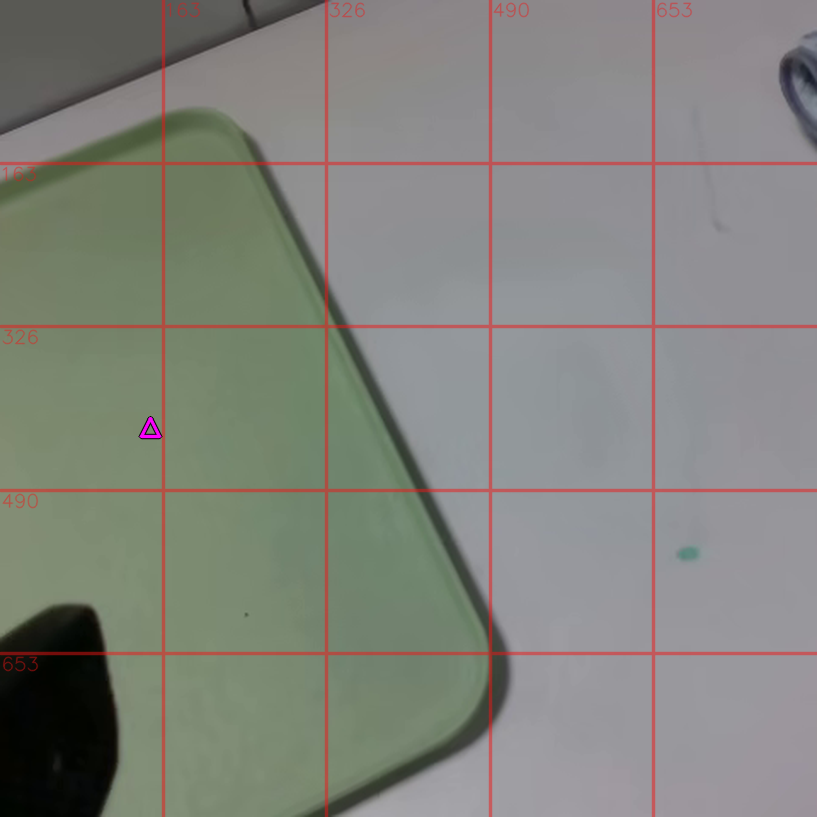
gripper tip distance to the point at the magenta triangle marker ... 39.2 centimeters.
